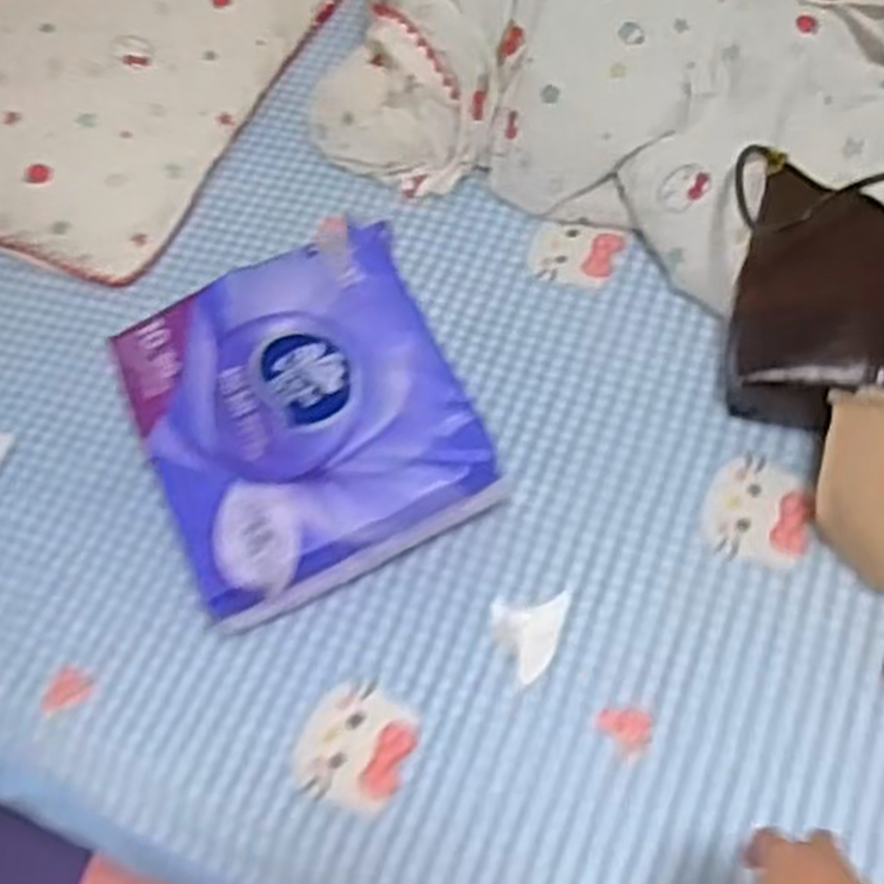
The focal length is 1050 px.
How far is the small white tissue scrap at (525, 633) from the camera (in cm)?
89.3
